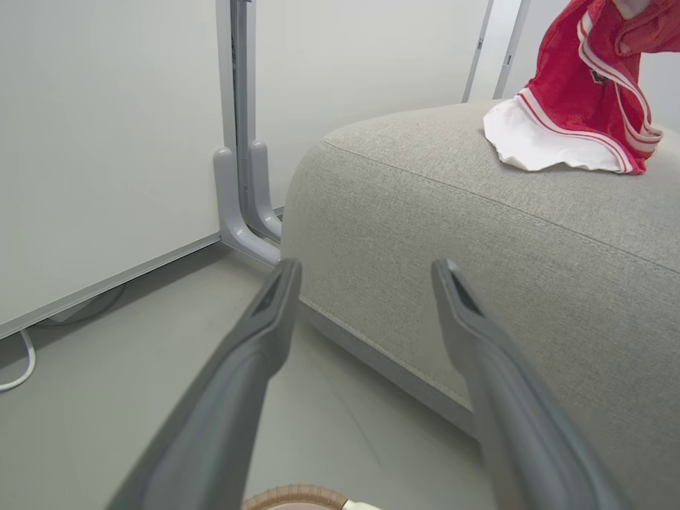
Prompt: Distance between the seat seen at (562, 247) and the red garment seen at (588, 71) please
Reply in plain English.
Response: 23.1 cm

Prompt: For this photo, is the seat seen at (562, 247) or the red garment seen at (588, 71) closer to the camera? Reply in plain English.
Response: The nearer one is the seat.

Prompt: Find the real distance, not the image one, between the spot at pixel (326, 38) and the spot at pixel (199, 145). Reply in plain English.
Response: 34.7 cm

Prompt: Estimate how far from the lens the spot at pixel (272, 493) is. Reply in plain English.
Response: Its depth is about 26.5 cm.

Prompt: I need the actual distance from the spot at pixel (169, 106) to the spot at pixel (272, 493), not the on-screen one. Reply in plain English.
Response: My estimate is 51.8 cm.

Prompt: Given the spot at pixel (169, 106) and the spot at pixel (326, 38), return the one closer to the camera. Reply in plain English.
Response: The spot at pixel (169, 106), by the look of it.

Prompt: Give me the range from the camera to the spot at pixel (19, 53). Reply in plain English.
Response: Around 37.4 cm.

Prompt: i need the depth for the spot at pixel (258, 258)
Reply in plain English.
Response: Maybe 67.9 cm.

